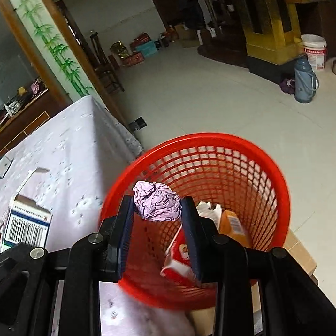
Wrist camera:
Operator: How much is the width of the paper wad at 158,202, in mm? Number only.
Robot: 27
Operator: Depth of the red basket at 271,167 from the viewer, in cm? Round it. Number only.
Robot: 18
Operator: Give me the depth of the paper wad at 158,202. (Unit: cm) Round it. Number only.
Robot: 11
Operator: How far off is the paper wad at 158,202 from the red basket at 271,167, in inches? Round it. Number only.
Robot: 5
